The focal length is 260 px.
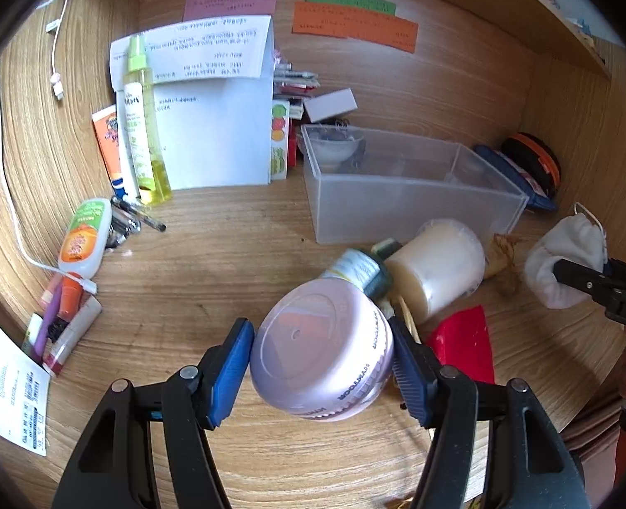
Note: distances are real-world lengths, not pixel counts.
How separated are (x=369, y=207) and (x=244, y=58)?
0.186 m

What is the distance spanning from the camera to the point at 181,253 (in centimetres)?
22.0

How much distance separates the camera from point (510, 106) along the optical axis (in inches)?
14.34

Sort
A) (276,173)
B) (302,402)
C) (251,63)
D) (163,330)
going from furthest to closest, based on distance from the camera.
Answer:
(276,173), (251,63), (163,330), (302,402)

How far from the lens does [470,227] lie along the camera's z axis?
247 millimetres

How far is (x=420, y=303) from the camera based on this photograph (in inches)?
5.88

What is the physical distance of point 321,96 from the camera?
308 millimetres

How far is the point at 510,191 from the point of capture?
240 millimetres

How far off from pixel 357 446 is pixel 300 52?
0.472 meters

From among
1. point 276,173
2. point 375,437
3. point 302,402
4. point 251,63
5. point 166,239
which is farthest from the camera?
point 276,173

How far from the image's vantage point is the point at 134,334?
0.152 metres

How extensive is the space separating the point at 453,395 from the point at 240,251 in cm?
20.5

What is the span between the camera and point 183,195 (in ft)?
0.978

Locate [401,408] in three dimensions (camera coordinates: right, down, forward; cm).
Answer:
(5.5, 9.7, 13.2)

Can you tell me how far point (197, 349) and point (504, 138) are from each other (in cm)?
67.5

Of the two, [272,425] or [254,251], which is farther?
[254,251]

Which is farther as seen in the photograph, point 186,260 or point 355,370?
point 186,260

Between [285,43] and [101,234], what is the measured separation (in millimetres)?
366

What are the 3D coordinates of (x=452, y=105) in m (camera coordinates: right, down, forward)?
(0.269, -0.292, 0.380)

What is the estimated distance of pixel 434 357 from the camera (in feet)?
0.261

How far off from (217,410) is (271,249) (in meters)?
0.176

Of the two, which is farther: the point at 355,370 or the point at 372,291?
the point at 372,291

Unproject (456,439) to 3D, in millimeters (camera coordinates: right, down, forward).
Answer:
(35, 46, 43)
